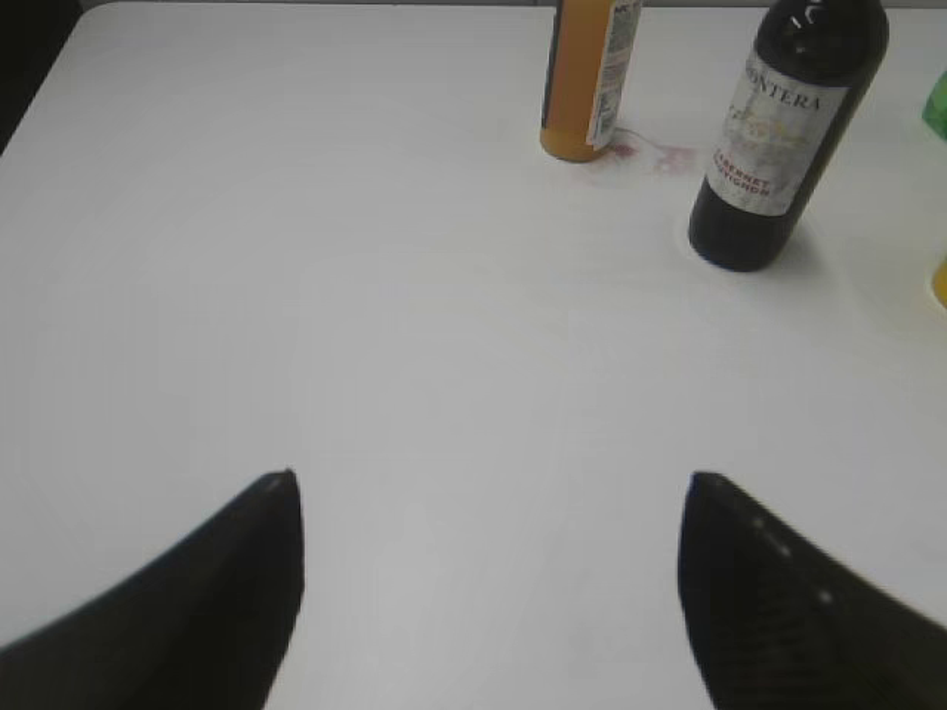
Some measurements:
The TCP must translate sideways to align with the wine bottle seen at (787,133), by 155 millimetres right.
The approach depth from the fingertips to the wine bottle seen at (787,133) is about 289 millimetres.
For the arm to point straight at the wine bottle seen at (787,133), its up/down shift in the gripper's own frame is 37 millimetres up.
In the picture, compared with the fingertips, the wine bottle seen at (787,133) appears higher.
